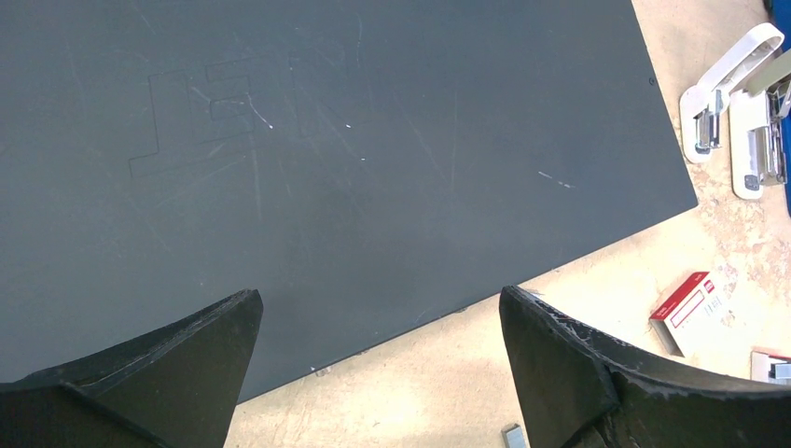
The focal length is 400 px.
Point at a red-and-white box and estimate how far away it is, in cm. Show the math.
Position in the image: (687, 315)
Edge pixels: (663, 342), (717, 288)
Size in pixels = sqrt((717 - 663)^2 + (342 - 288)^2) = 76 px
Physical size: about 6.5 cm
Depth = focal length * physical size / size in pixels = 400 * 6.5 / 76 = 34.2 cm
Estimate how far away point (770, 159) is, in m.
0.355
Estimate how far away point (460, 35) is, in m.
0.251
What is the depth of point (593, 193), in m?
0.269
